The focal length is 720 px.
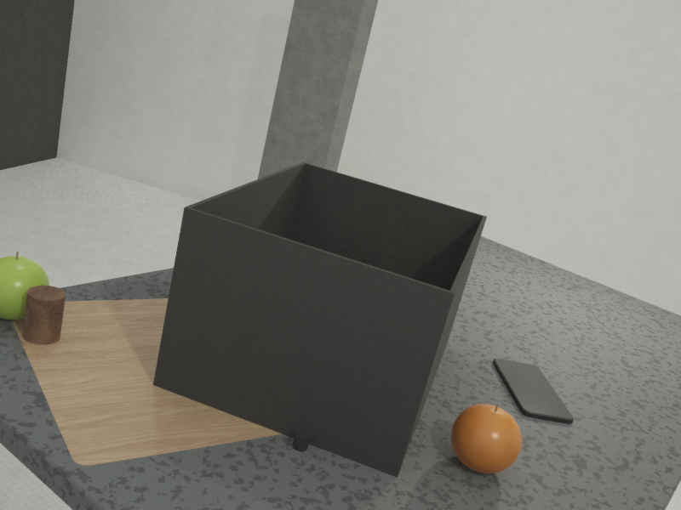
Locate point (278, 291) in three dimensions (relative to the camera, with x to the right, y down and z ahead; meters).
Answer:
(-0.066, 0.038, 0.762)

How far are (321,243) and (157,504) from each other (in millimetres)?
582

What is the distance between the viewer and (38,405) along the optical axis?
749mm

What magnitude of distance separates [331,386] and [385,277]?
0.456 feet

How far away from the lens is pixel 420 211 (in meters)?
1.104

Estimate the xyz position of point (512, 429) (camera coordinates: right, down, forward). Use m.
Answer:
(0.193, 0.196, 0.803)

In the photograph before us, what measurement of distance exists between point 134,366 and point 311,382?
0.234 meters

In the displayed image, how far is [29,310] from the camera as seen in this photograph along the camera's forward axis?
84.9 cm

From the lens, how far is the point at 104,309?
98.5 centimetres

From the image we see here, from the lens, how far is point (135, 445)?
72.3cm

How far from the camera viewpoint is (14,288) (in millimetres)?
862

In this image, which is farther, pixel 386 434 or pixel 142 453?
pixel 386 434

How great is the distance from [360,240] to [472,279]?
45.5 cm

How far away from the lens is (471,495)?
2.555 feet

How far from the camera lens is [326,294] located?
2.455ft

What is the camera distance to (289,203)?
3.678ft

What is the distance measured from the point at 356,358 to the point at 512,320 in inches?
25.72

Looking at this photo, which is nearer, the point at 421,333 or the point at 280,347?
the point at 421,333

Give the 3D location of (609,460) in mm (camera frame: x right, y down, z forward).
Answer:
(347, 265, 925)

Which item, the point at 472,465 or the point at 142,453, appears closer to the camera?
the point at 142,453

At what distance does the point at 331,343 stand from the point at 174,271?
0.628 ft
